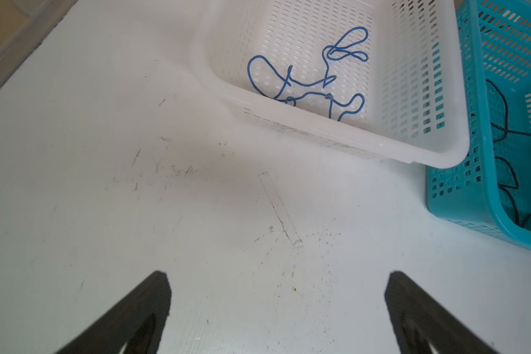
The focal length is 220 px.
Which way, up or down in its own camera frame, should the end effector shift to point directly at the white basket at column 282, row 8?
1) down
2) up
2) up
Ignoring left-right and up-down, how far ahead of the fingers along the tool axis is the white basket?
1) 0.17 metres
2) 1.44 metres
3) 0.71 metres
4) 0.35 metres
4) 0.35 metres
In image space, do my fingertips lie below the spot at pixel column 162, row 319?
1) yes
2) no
2) no
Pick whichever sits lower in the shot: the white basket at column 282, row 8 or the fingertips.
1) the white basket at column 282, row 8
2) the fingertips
2) the fingertips
